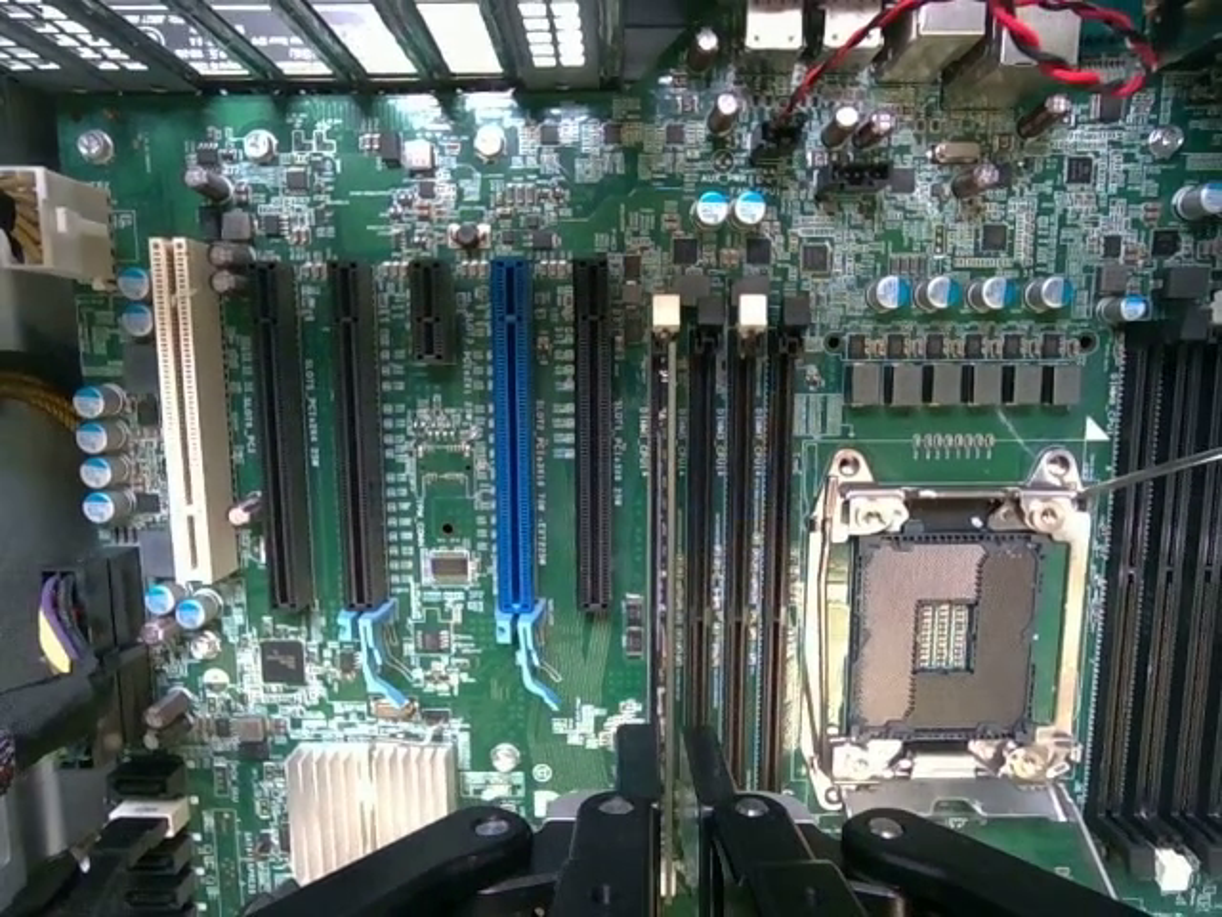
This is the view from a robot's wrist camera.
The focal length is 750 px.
Say the depth of the ram. Tell me briefly.
About 20.3 cm.

Measure the width of the bare CPU socket from the image. Tell me briefly.
5.0 cm, roughly.

Camera distance of the bare CPU socket? Tell me briefly.
Its depth is about 20.6 cm.

